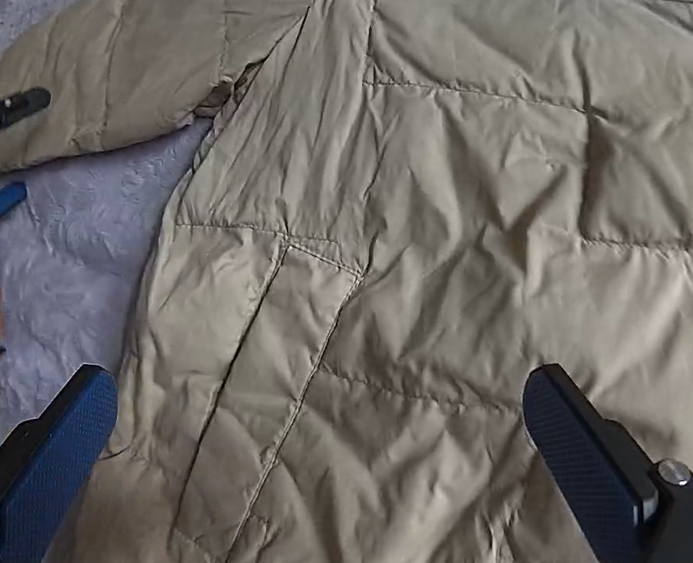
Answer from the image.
(1) Which is nearer to us in this shot, point <682, 285> or point <98, 348>?
Solution: Point <682, 285>.
(2) ok so point <136, 244> and point <532, 255>, which one is further away from the camera in this shot
Solution: Point <136, 244>.
(3) Give the range difference of point <57, 280> relative to point <454, 509>.
Solution: 11.5 centimetres.
(4) Point <454, 509> to point <527, 317>, how far?
Solution: 7.4 centimetres.
(5) depth from camera for point <527, 317>
Solution: 16.2 centimetres.
